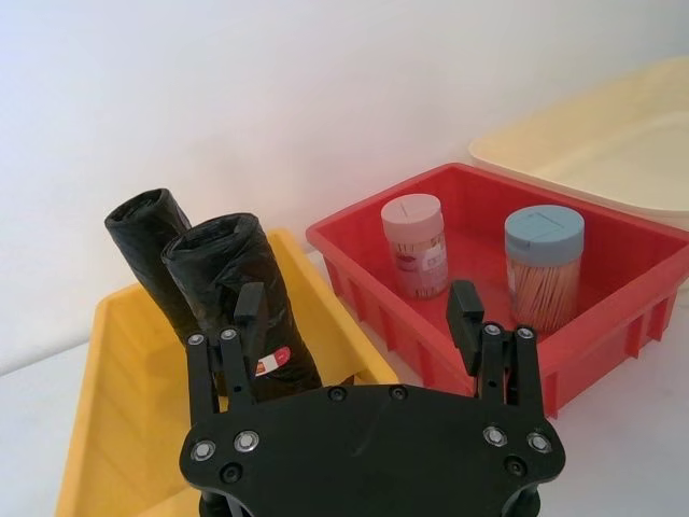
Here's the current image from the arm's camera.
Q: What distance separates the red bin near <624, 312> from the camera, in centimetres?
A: 23.8 cm.
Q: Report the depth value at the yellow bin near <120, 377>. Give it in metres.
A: 0.338 m.
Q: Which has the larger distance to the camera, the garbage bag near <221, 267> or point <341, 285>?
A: Point <341, 285>.
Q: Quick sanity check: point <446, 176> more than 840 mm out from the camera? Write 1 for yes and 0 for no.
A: 0
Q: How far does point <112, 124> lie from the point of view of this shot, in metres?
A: 0.363 m.
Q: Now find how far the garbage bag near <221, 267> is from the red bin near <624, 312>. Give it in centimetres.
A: 22.1 cm.
